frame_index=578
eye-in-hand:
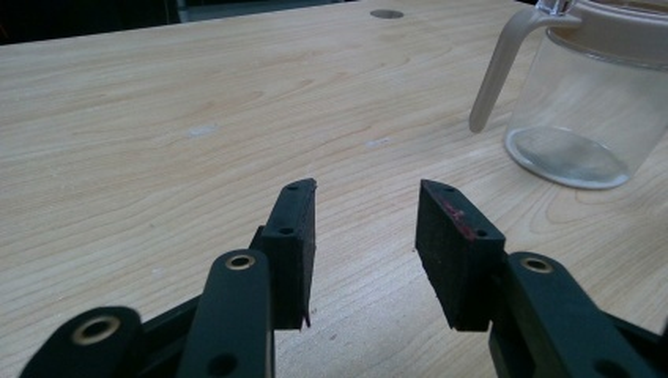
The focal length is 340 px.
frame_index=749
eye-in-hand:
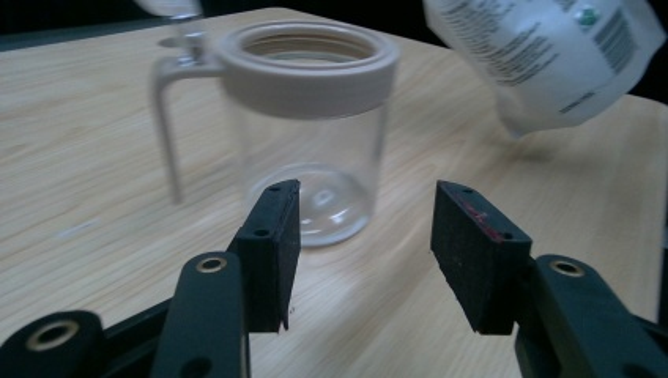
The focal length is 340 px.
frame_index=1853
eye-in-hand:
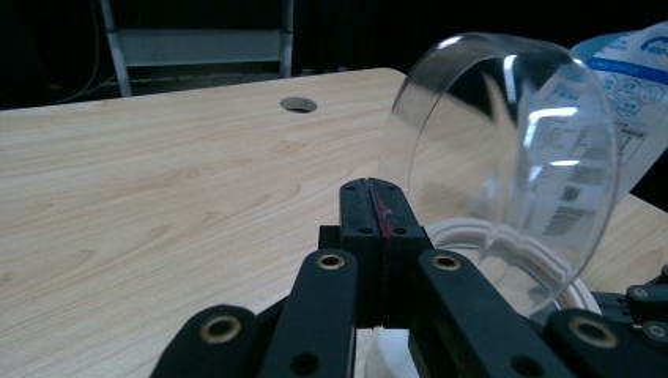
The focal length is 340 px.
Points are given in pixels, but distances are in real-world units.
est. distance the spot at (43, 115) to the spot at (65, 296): 0.243 m
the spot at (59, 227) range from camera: 0.243 m
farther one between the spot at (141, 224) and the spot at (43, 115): the spot at (43, 115)
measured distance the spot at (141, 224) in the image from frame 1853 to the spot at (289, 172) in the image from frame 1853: 0.135 m
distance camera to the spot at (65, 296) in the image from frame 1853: 0.204 m
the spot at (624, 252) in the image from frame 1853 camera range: 0.310 m
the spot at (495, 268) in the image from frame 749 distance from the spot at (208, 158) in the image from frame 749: 0.211 m
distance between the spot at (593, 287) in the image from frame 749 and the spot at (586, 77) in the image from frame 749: 0.193 m
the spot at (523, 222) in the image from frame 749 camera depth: 0.200 m
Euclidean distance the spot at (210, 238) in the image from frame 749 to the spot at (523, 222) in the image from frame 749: 0.178 m
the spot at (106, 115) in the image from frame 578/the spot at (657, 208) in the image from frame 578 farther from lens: the spot at (106, 115) in the image from frame 578
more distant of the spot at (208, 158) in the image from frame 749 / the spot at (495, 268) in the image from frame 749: the spot at (208, 158) in the image from frame 749
